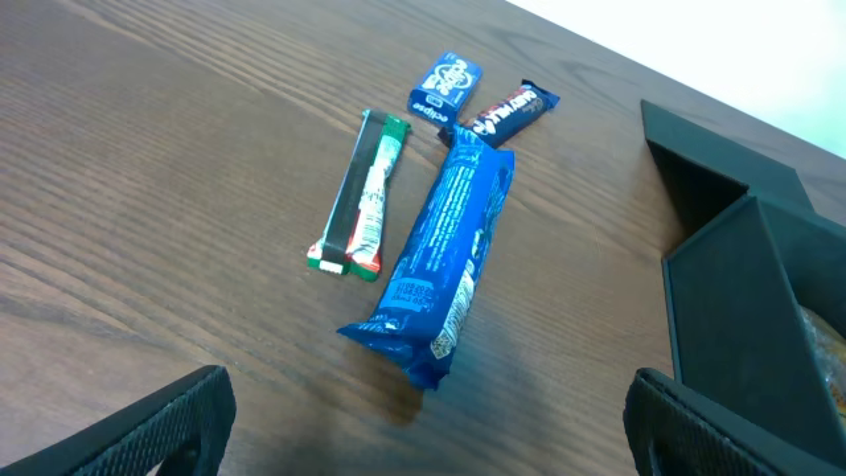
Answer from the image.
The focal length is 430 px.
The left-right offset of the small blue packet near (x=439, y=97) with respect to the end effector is 10 millimetres right.
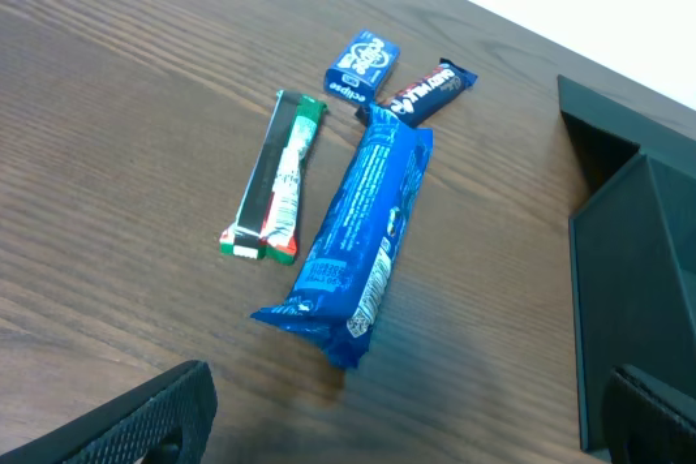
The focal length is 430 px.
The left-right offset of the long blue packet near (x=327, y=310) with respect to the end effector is 33 millimetres left.
